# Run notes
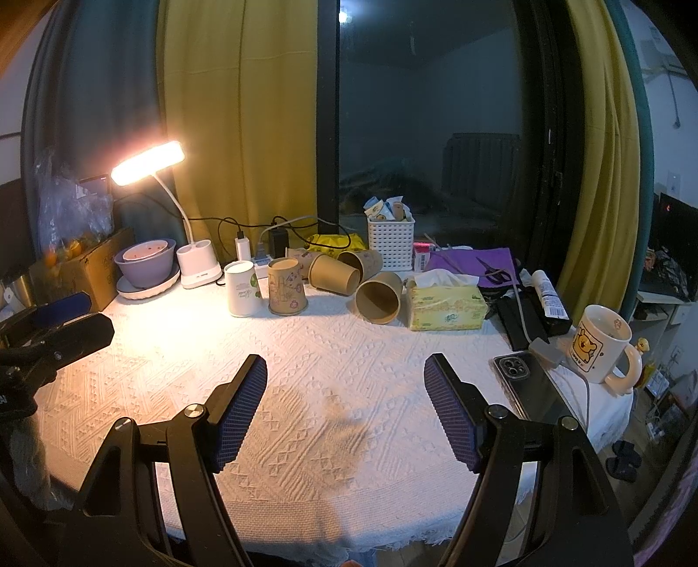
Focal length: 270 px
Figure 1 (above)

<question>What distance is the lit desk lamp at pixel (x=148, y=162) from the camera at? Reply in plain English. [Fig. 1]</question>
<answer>It's roughly 343 mm from the lens.</answer>
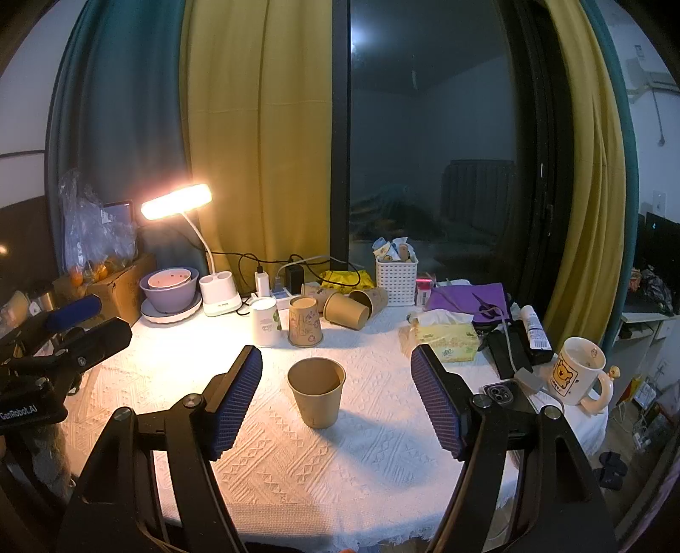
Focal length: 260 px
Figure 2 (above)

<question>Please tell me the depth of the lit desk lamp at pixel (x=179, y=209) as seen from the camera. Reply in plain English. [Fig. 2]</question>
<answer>The camera is 440 mm from the lit desk lamp at pixel (x=179, y=209).</answer>
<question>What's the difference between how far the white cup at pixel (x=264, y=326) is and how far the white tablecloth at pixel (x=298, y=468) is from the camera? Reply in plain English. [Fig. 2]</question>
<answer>Approximately 227 mm.</answer>
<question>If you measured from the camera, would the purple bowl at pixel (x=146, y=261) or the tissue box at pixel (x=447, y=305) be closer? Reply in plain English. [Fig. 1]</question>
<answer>The tissue box sits closer.</answer>
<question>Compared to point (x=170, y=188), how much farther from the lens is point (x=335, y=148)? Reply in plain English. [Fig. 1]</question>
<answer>Around 108 mm deeper.</answer>
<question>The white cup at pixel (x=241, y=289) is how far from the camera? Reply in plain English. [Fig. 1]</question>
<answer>Roughly 430 mm.</answer>
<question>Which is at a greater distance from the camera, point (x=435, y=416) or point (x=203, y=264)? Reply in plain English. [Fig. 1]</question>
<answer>Looks like point (x=203, y=264).</answer>
